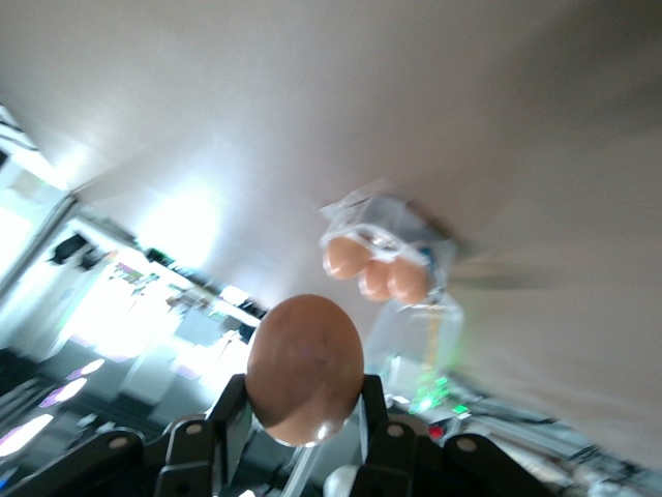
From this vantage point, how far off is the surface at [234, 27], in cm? 24 centimetres
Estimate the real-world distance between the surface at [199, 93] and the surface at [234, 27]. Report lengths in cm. 10 centimetres
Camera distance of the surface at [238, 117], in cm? 33 centimetres
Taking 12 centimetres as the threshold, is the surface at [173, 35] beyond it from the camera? yes
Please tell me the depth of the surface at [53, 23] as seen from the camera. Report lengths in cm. 34 centimetres
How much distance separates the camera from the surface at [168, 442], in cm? 12 centimetres
